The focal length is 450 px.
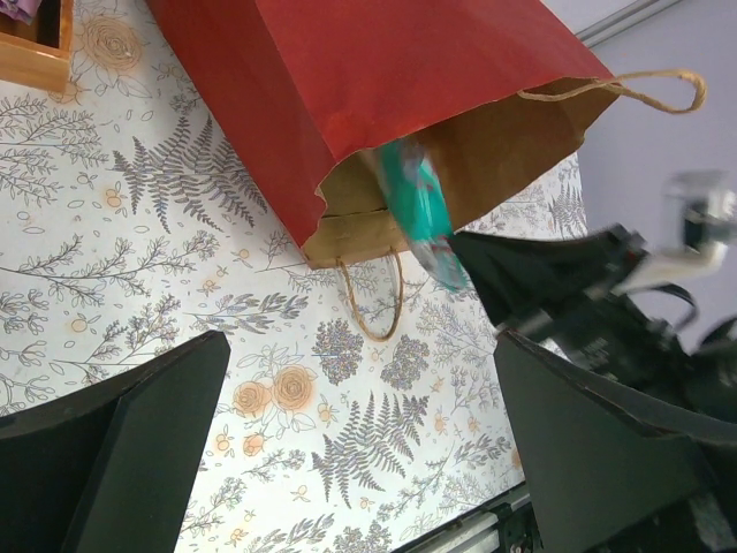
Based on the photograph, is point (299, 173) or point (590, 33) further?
point (590, 33)

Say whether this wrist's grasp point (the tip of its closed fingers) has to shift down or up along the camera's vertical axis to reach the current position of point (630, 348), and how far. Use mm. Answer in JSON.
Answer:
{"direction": "down", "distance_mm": 22}

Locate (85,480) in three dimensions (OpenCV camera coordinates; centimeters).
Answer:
(-4.9, 3.4, 7.5)

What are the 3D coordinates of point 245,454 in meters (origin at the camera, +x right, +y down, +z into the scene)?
(-0.104, 0.142, 0.370)

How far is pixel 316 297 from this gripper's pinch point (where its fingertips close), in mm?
284

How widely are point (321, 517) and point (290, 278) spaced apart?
0.726ft

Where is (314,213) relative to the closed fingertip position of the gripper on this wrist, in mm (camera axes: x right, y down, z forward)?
(-33, -63, 140)

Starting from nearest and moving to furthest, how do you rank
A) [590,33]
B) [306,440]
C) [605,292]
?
[605,292] < [306,440] < [590,33]

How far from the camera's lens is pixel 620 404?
8.5 centimetres

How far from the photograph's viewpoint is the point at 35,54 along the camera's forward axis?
0.893ft

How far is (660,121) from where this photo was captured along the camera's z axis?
75.8 centimetres

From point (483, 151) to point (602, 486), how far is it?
0.425 m

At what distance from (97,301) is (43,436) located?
0.290 m

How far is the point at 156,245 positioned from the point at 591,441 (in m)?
0.338

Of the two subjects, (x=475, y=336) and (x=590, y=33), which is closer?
(x=475, y=336)

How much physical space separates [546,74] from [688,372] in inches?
7.89

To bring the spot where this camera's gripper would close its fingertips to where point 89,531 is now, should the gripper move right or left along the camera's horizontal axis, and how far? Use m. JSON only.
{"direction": "left", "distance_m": 0.045}

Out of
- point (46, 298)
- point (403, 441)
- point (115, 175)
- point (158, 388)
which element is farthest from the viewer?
point (403, 441)

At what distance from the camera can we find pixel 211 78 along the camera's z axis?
31.7cm

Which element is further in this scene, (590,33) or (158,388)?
(590,33)

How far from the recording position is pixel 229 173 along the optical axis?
38.8 centimetres

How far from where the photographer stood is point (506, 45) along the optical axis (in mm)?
289

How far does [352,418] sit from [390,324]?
0.106m

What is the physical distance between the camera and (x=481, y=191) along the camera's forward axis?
0.466 m

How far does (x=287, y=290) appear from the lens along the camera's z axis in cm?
41.1

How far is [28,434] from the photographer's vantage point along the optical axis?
0.210 ft

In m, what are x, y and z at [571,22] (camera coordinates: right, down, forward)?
(0.362, -0.470, 0.799)
